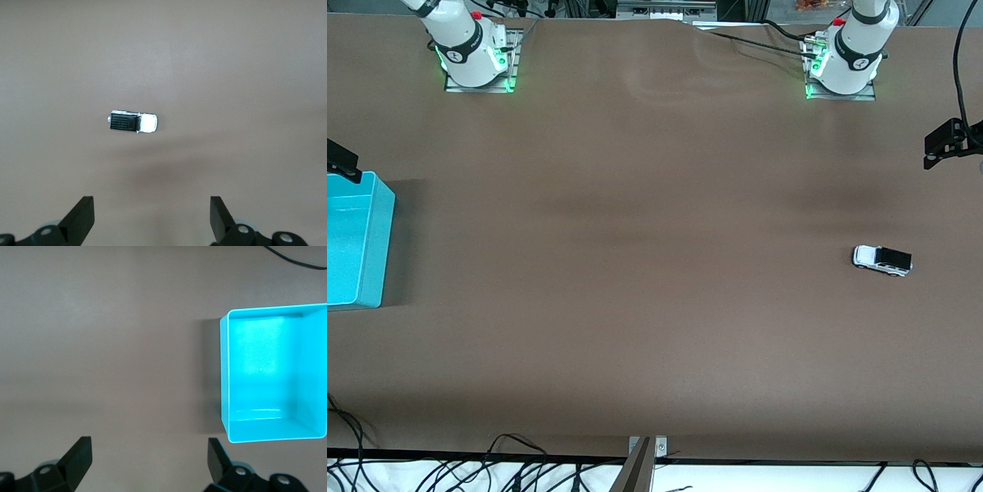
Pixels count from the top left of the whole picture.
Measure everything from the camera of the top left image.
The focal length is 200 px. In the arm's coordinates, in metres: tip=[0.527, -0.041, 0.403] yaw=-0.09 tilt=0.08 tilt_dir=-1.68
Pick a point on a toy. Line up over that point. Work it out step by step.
Toy: at (132, 122)
Spot straight below the gripper: (161, 123)
Offset right in the picture ≈ -0.076 m
Offset up in the picture ≈ 0.011 m
Picture right, in the arm's axes = (cos(yaw), sin(yaw)) = (cos(-0.09), sin(-0.09)) = (0.996, -0.090)
Picture up, in the arm's axes = (-sin(yaw), cos(yaw)) = (0.090, 0.996)
Move = offset right × picture right + offset up × picture up = -0.076 × (0.996, -0.090) + 0.011 × (0.090, 0.996) = (-0.075, 0.018) m
New position = tip + move = (0.527, -0.041) + (-0.075, 0.018) = (0.452, -0.023) m
Length of the move = √((-0.075)² + 0.018²) = 0.077 m
Already lined up (within 0.02 m)? 0.077 ≥ 0.02, so no
